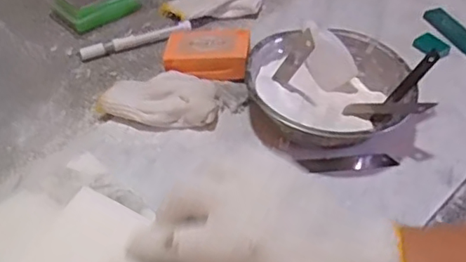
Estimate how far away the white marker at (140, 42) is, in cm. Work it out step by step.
Edges: (78, 56), (191, 25)
Actual size across the view: about 14.3 cm
Size in the image = sqrt((191 - 78)^2 + (56 - 25)^2) = 117 px
Focal length: about 550 px
Distance from the camera = focal length * actual size / size in the image = 550 * 14.3 / 117 = 67.2 cm
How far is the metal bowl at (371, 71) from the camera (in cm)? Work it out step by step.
Edges: (247, 89), (417, 89)
Actual size across the view: about 17.5 cm
Size in the image = 417 - 247 = 170 px
Distance from the camera = focal length * actual size / size in the image = 550 * 17.5 / 170 = 56.6 cm
